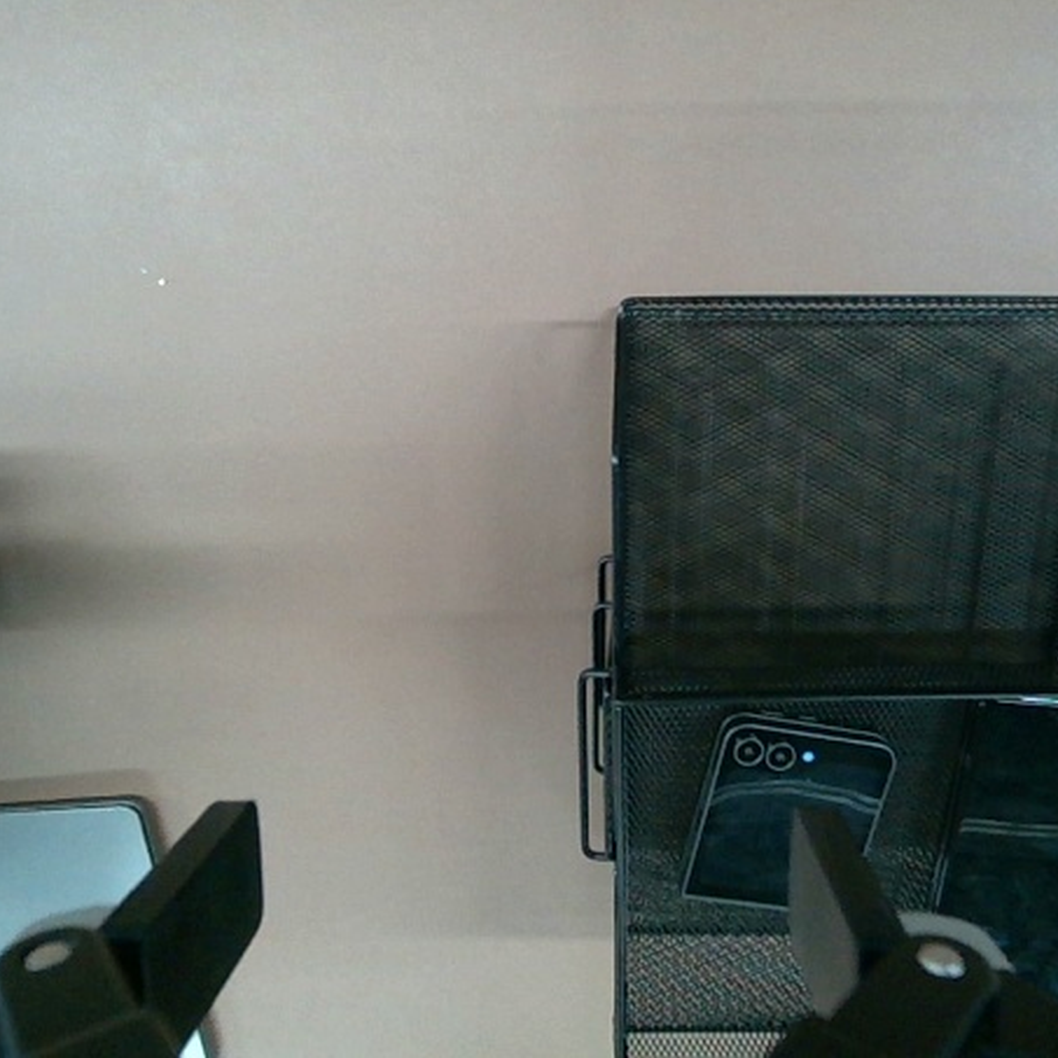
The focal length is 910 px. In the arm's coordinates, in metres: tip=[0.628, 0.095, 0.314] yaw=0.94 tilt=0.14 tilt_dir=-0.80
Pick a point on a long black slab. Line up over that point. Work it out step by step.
Long black slab: pixel (1045, 790)
Going straight down, the gripper lands at: (581, 463)
Offset right in the image ≈ 0.191 m
Offset up in the image ≈ -0.109 m
Image right, in the arm's axes = (cos(yaw), sin(yaw)) = (cos(0.94), sin(0.94)) = (0.590, 0.808)
Image up, in the arm's axes = (-sin(yaw), cos(yaw)) = (-0.808, 0.590)
Move = offset right · image right + offset up · image up = 0.191 · (0.590, 0.808) + (-0.109) · (-0.808, 0.590) = (0.201, 0.090) m
Target = tip + move = (0.628, 0.095) + (0.201, 0.090) = (0.829, 0.185) m
Length of the move = √(0.201² + 0.090²) = 0.220 m
Lined up to begin with (within 0.02 m)? 0.220 ≥ 0.02, so no
